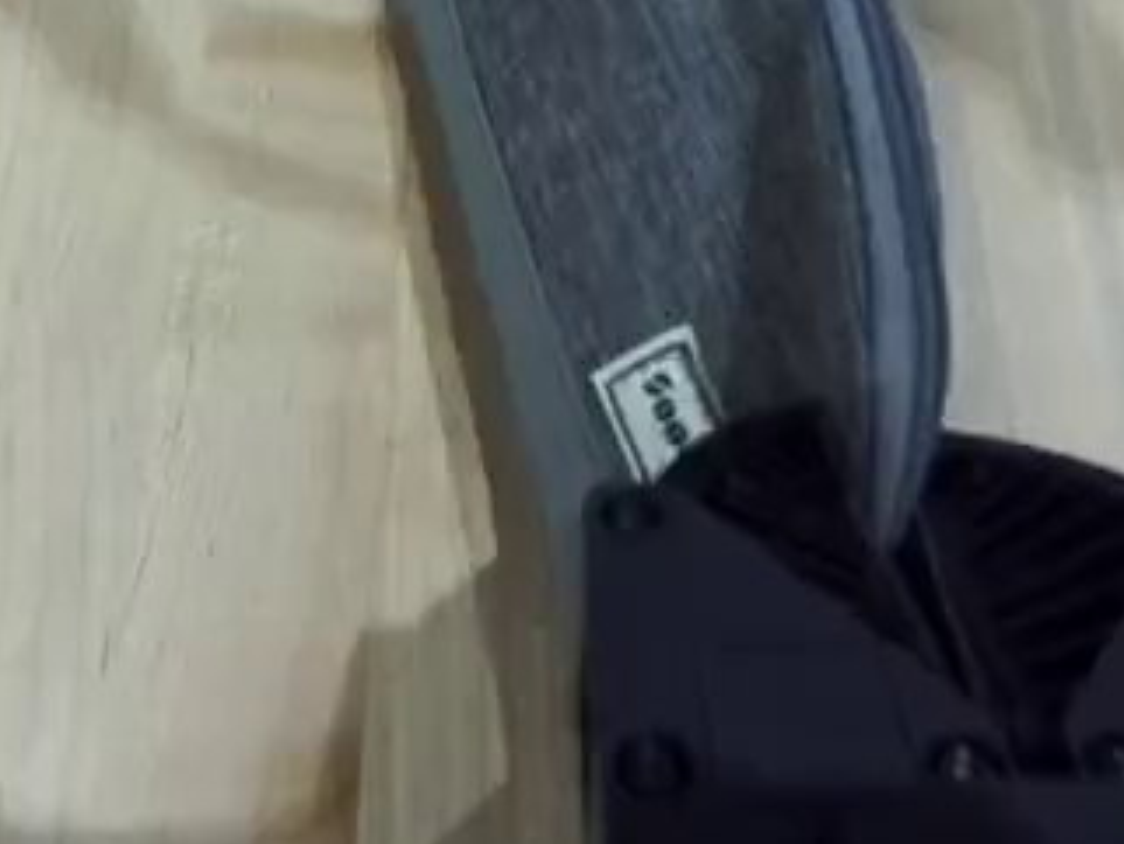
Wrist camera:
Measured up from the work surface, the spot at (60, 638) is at 0 mm.
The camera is 248 mm above the work surface.
